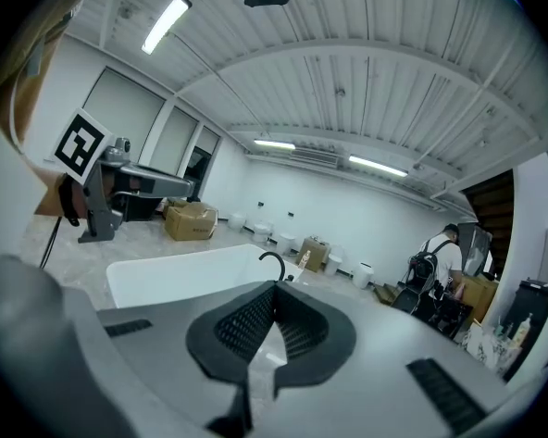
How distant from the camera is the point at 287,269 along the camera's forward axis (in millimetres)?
1426

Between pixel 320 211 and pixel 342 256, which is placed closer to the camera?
pixel 342 256

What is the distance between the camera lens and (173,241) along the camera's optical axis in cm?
208.6

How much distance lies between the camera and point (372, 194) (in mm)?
3194

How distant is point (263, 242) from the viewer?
3.907 meters

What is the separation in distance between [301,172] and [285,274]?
3404 millimetres

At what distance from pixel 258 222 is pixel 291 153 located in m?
2.333

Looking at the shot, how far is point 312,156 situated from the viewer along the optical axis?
3180 mm

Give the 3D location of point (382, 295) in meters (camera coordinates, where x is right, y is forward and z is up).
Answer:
(2.303, 2.306, -1.664)

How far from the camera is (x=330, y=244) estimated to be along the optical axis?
3586 mm

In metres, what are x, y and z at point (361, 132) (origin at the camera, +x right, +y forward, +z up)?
(1.510, 1.934, 1.491)

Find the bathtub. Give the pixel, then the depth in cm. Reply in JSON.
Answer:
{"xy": [186, 265], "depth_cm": 94.0}

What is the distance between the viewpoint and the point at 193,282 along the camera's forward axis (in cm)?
100.5

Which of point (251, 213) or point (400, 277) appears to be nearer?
point (400, 277)

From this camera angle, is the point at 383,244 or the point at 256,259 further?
the point at 383,244

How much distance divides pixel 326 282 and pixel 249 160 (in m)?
4.487

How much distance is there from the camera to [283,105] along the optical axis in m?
2.044

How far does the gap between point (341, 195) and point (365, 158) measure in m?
1.470
